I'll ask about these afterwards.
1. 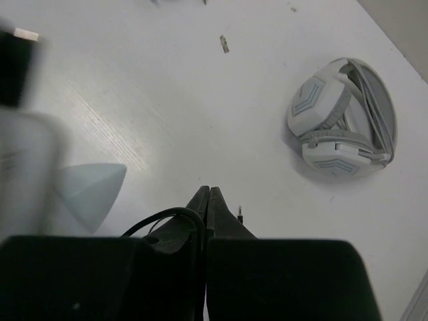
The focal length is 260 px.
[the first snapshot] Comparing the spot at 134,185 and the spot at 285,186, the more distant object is the spot at 285,186.
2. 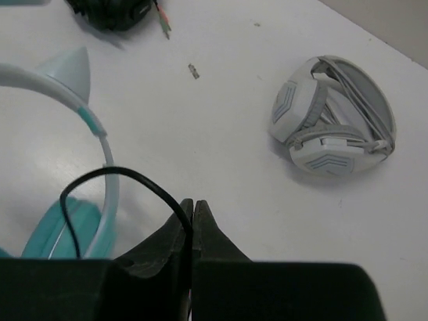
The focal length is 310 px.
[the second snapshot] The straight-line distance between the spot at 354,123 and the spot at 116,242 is 43.7 cm.
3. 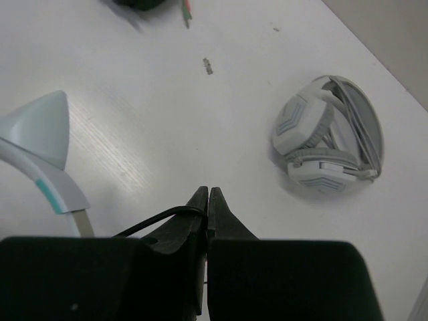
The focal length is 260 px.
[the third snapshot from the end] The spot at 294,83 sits 46.5 cm from the camera.
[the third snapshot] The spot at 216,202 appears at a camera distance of 11.4 cm.
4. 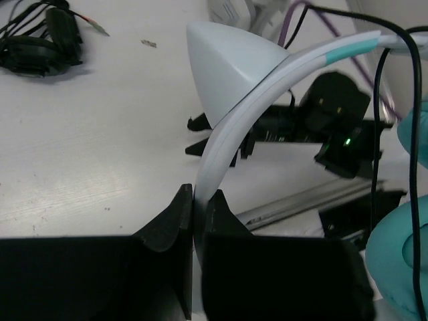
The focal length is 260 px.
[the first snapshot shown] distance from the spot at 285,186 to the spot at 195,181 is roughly 15.0 cm
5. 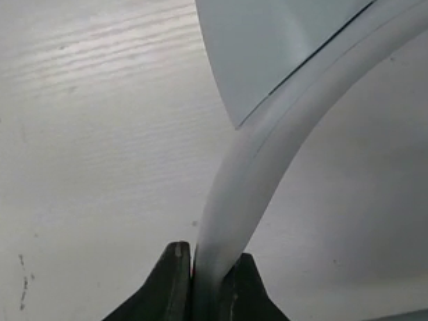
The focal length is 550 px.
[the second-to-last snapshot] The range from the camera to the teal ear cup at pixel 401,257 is 14.2 cm.
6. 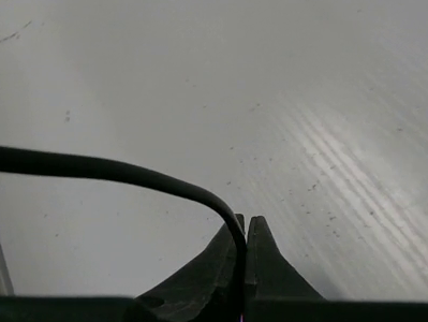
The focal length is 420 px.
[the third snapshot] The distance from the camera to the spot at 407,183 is 51.1 cm.
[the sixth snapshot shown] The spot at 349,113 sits 19.4 cm from the camera.
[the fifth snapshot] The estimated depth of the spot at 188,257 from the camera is 13.0 cm.
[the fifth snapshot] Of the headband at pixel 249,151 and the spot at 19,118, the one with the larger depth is the spot at 19,118.
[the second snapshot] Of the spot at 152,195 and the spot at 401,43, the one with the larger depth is the spot at 401,43.
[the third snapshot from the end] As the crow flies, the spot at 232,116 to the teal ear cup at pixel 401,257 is 12.3 cm.
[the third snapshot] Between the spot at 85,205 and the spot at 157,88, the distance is 29.0 cm.
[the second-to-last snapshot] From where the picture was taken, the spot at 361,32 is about 10.8 cm away.
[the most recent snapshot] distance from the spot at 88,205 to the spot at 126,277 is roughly 5.6 cm
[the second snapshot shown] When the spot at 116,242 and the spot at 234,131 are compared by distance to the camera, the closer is the spot at 116,242.
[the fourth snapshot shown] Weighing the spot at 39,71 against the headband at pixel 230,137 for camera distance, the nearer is the headband at pixel 230,137.
